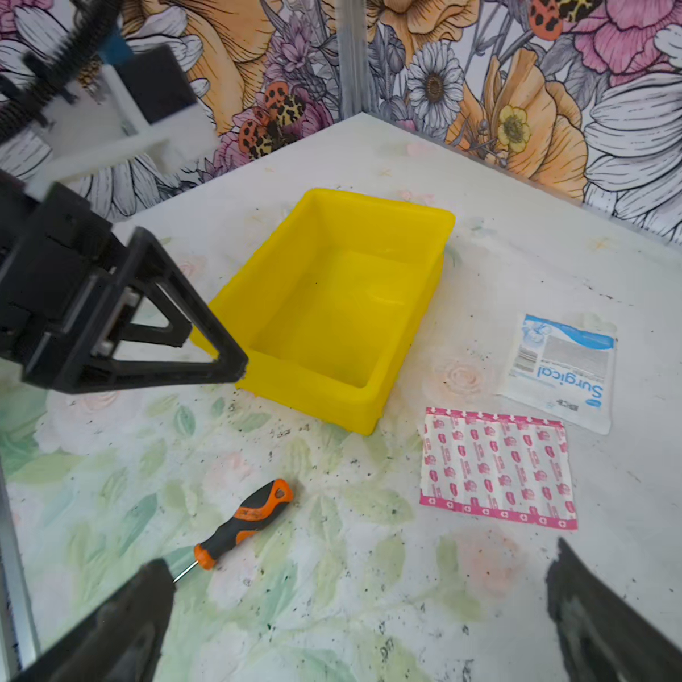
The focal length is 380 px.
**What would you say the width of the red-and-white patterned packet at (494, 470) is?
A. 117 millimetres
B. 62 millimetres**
A

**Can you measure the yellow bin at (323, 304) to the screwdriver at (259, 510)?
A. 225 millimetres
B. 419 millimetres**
A

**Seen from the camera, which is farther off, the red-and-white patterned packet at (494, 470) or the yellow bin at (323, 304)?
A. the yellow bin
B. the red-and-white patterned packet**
A

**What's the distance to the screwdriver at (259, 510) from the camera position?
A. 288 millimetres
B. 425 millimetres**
A

